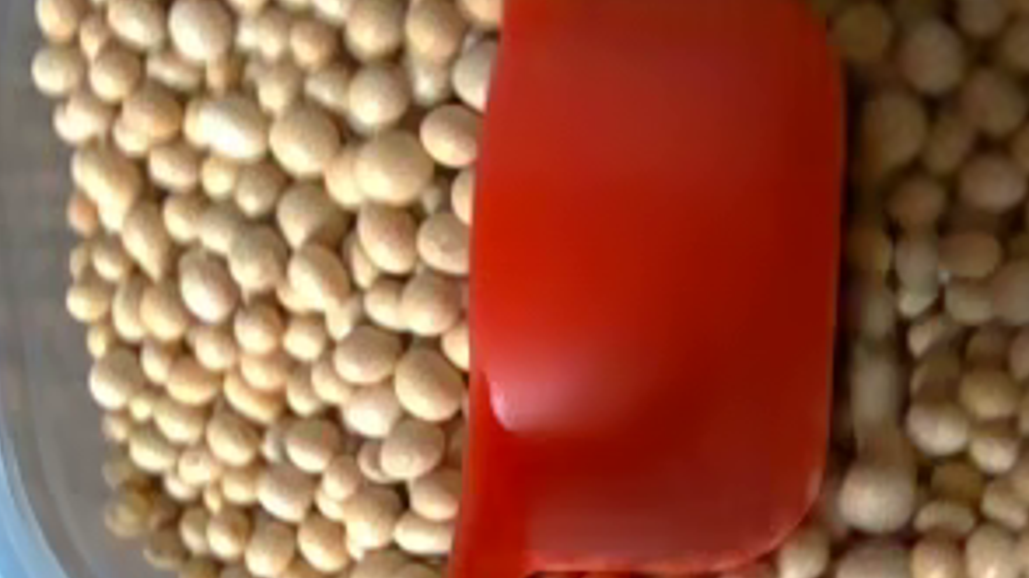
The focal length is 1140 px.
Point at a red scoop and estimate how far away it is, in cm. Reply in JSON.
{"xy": [663, 131], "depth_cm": 9.6}
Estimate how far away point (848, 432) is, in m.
0.111
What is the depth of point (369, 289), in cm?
12.7
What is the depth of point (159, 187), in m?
0.132
